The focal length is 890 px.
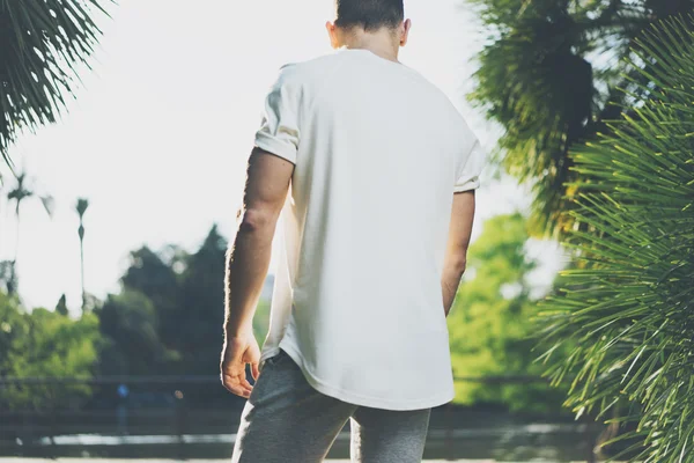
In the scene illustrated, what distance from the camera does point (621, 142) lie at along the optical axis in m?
2.97

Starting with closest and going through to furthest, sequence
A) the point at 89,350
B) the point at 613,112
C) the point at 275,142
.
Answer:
the point at 275,142
the point at 613,112
the point at 89,350

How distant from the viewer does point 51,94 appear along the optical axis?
126 inches

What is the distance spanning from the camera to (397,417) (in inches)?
60.1

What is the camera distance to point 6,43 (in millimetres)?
3123

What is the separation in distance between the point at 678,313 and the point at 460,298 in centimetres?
3823

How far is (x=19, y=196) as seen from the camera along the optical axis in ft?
67.8

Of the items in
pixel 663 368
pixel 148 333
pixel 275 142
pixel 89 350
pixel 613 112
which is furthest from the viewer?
pixel 148 333

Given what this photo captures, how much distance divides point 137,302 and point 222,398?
6319 millimetres

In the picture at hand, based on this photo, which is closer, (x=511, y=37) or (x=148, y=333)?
(x=511, y=37)

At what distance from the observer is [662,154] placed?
9.14 feet

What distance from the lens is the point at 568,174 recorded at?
15.4 ft

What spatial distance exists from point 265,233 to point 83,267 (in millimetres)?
30902

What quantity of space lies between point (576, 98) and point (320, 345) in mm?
3500

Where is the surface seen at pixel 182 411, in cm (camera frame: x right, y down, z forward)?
(-168, 183, 906)

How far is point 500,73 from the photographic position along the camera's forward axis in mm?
4859

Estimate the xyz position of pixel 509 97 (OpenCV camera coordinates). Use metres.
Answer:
(0.90, -0.74, 4.90)

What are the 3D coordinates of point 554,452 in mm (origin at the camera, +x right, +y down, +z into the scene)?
(4229, 4489, 18109)

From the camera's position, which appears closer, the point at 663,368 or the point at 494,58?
the point at 663,368

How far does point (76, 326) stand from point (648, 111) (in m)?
27.8

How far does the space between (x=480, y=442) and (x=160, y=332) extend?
1983cm

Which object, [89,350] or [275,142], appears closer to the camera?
[275,142]

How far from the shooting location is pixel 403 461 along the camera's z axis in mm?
1533
